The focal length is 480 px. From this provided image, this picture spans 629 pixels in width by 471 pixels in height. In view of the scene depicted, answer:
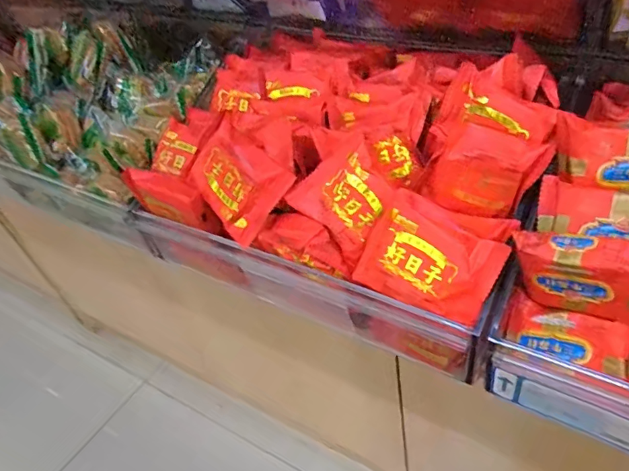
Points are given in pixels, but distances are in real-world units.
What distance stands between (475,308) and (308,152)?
0.163 m

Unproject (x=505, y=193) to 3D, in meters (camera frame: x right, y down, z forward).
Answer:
(0.121, -0.027, 0.294)

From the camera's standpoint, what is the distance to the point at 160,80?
51.4 cm

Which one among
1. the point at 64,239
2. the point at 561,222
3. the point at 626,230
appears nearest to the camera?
the point at 626,230

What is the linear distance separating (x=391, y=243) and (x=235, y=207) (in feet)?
0.380

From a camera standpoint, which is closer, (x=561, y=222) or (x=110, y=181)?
(x=561, y=222)

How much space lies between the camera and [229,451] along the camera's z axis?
103.9 cm

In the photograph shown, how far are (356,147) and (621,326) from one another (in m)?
0.187

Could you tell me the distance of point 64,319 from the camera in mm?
1415

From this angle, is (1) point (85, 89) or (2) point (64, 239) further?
(2) point (64, 239)

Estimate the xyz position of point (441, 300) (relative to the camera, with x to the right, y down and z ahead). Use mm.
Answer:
(75, 38, 276)

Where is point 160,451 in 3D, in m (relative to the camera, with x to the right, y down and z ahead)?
(-0.297, 0.423, 0.975)

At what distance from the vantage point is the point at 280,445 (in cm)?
108.8

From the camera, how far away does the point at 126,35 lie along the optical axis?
530 millimetres

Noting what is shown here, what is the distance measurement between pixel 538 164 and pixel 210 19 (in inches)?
14.85

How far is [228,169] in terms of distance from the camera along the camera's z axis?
1.117 ft

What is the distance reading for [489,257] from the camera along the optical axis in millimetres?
264

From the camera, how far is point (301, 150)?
0.349 meters

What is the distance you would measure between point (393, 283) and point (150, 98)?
1.065 feet

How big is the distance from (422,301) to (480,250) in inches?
1.83

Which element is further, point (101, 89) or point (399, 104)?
point (101, 89)

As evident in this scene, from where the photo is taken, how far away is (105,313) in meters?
1.544

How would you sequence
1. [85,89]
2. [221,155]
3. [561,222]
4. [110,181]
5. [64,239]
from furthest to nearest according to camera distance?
[64,239] > [85,89] > [110,181] > [221,155] > [561,222]
